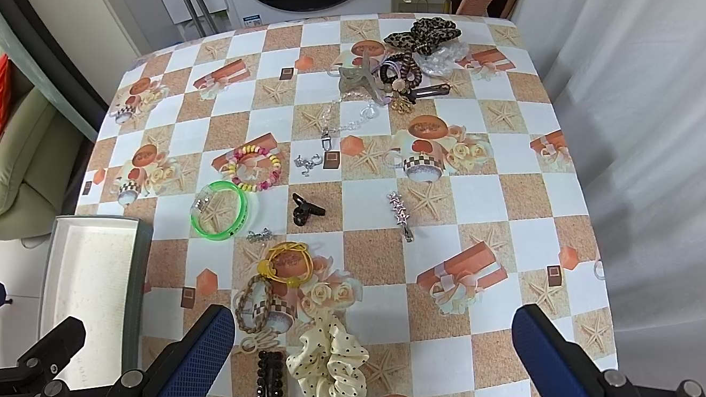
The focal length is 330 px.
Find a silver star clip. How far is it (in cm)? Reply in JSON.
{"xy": [400, 216], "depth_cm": 38.0}
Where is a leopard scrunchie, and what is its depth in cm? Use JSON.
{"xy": [422, 32], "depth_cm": 45.1}
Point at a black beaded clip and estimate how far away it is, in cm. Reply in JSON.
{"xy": [272, 386], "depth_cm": 30.4}
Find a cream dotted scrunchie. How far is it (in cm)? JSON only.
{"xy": [331, 366], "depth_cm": 28.6}
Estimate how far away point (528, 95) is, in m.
0.454
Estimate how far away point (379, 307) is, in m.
0.343
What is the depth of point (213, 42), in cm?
49.9
